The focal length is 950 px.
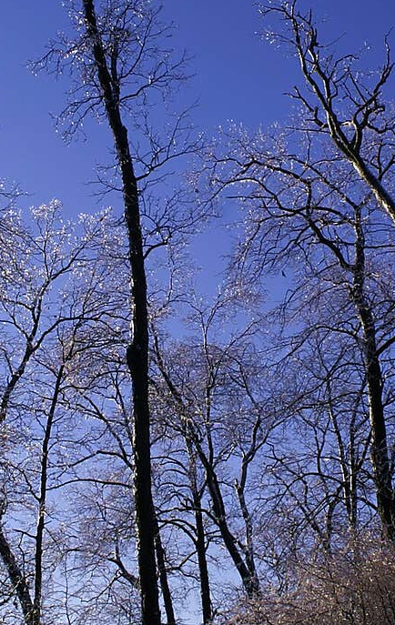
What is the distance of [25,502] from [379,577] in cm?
907

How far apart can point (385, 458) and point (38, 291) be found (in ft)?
28.4

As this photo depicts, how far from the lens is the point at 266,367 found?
2432cm

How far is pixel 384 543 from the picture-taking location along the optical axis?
13232mm

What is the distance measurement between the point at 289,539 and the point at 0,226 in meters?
8.47

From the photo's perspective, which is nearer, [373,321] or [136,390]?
[136,390]

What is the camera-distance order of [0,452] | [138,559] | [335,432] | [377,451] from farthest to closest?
1. [335,432]
2. [377,451]
3. [0,452]
4. [138,559]

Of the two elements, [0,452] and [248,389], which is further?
[248,389]

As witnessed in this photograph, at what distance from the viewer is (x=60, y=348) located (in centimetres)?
2268

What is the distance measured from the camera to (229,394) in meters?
24.9

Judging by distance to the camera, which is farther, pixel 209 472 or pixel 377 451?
pixel 209 472

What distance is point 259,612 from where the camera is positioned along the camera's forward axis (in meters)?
14.6

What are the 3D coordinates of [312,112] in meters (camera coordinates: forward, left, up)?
(17.24, -2.12, 3.68)

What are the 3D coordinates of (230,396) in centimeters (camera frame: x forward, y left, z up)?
(2492, -87, -217)

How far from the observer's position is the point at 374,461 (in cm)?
1822

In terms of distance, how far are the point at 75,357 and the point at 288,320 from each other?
507 centimetres

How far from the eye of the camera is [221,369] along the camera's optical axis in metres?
25.0

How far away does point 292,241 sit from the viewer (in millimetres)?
18894

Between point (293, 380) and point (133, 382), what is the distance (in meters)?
8.89

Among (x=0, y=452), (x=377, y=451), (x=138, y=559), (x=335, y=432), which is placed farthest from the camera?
(x=335, y=432)

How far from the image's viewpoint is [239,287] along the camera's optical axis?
897 inches

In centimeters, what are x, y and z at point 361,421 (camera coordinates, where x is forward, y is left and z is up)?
(2149, -369, -244)

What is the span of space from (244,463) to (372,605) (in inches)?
474
